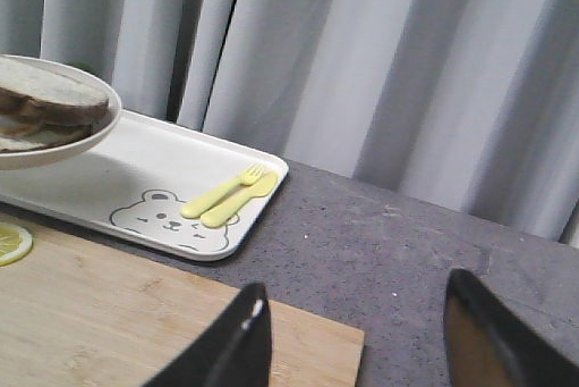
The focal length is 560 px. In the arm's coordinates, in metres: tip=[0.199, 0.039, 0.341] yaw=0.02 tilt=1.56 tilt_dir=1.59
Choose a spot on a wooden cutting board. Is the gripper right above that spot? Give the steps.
Wooden cutting board: pixel (91, 317)
Spot straight below the gripper: below the picture
Error right in the picture: about -0.145 m
Error up in the picture: about 0.228 m
Picture right, in the arm's axes = (cos(yaw), sin(yaw)) = (cos(0.02), sin(0.02)) = (1.000, 0.020)
Picture up, in the arm's axes = (-sin(yaw), cos(yaw)) = (-0.020, 1.000)
Move = error right * picture right + error up * picture up = -0.145 * (1.000, 0.020) + 0.228 * (-0.020, 1.000) = (-0.150, 0.225) m
Goal = tip + move = (0.199, 0.039) + (-0.150, 0.225) = (0.049, 0.264) m
Distance to move = sqrt((-0.150)^2 + 0.225^2) = 0.270 m
Lined up (within 0.02 m)? 0.270 >= 0.02, so no
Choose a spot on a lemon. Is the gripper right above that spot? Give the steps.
Lemon: pixel (10, 240)
Spot straight below the gripper: below the picture
Error right in the picture: about -0.232 m
Error up in the picture: about 0.286 m
Picture right, in the arm's axes = (cos(yaw), sin(yaw)) = (cos(0.02), sin(0.02)) = (1.000, 0.020)
Picture up, in the arm's axes = (-sin(yaw), cos(yaw)) = (-0.020, 1.000)
Move = error right * picture right + error up * picture up = -0.232 * (1.000, 0.020) + 0.286 * (-0.020, 1.000) = (-0.238, 0.281) m
Goal = tip + move = (0.199, 0.039) + (-0.238, 0.281) = (-0.039, 0.320) m
Distance to move = sqrt((-0.238)^2 + 0.281^2) = 0.368 m
Lined up (within 0.02 m)? 0.368 >= 0.02, so no
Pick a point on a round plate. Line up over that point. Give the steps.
Round plate: pixel (18, 160)
Spot straight below the gripper: below the picture
Error right in the picture: about -0.240 m
Error up in the picture: about 0.309 m
Picture right, in the arm's axes = (cos(yaw), sin(yaw)) = (cos(0.02), sin(0.02)) = (1.000, 0.020)
Picture up, in the arm's axes = (-sin(yaw), cos(yaw)) = (-0.020, 1.000)
Move = error right * picture right + error up * picture up = -0.240 * (1.000, 0.020) + 0.309 * (-0.020, 1.000) = (-0.246, 0.304) m
Goal = tip + move = (0.199, 0.039) + (-0.246, 0.304) = (-0.047, 0.343) m
Distance to move = sqrt((-0.246)^2 + 0.304^2) = 0.391 m
Lined up before the move (within 0.02 m)? 0.391 >= 0.02, so no
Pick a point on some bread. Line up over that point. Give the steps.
Bread: pixel (28, 93)
Spot straight below the gripper: below the picture
Error right in the picture: about -0.257 m
Error up in the picture: about 0.353 m
Picture right, in the arm's axes = (cos(yaw), sin(yaw)) = (cos(0.02), sin(0.02)) = (1.000, 0.020)
Picture up, in the arm's axes = (-sin(yaw), cos(yaw)) = (-0.020, 1.000)
Move = error right * picture right + error up * picture up = -0.257 * (1.000, 0.020) + 0.353 * (-0.020, 1.000) = (-0.264, 0.348) m
Goal = tip + move = (0.199, 0.039) + (-0.264, 0.348) = (-0.065, 0.387) m
Distance to move = sqrt((-0.264)^2 + 0.348^2) = 0.437 m
Lined up before the move (within 0.02 m)? 0.437 >= 0.02, so no
